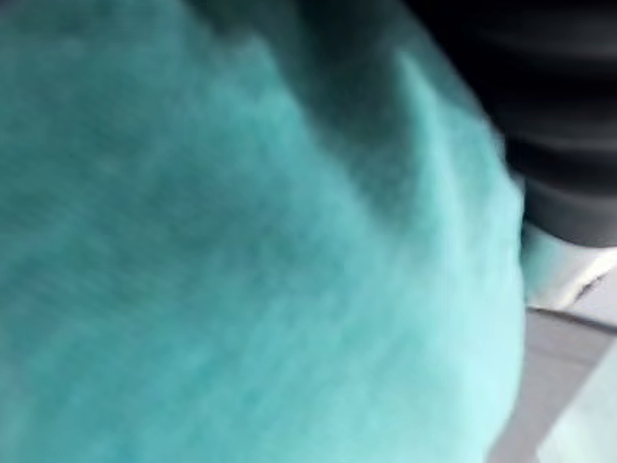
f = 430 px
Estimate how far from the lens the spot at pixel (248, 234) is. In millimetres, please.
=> 50mm
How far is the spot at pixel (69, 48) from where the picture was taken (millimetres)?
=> 46mm
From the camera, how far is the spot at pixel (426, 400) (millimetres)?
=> 61mm
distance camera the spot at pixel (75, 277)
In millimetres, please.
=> 46mm
